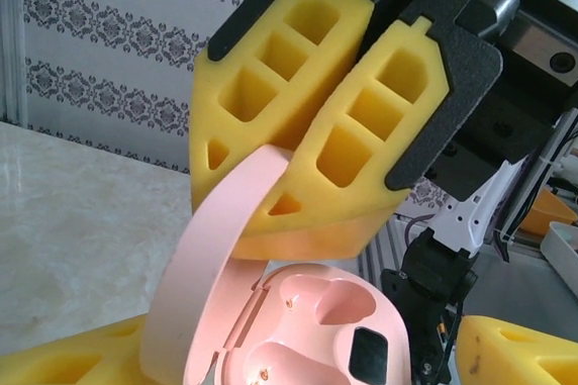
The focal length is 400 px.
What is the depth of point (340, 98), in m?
0.085
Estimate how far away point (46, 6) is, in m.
0.695
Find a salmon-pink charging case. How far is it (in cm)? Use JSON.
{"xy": [306, 345], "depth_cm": 8.8}
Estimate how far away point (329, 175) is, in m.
0.092
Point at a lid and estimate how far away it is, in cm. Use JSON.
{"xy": [205, 289], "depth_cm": 5.7}
